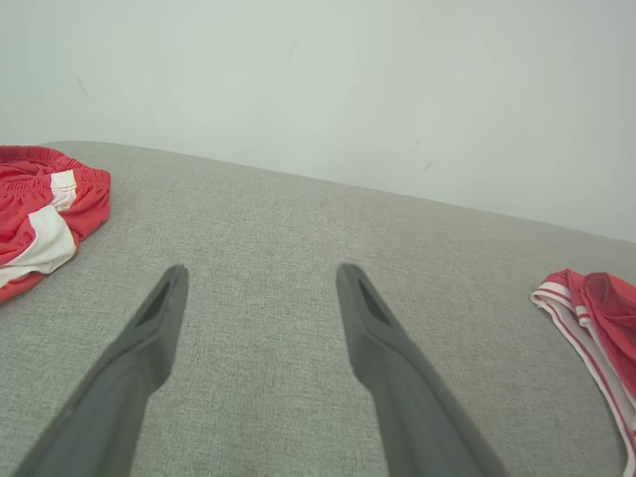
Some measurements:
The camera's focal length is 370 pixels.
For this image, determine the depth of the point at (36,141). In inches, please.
22.4 in.
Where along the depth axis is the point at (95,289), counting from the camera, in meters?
0.219 m.
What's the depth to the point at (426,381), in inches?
2.8 in.
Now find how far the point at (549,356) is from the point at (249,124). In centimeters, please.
50.5 cm.
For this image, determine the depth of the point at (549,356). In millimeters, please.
277 mm.
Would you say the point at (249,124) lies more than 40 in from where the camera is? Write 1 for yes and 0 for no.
0
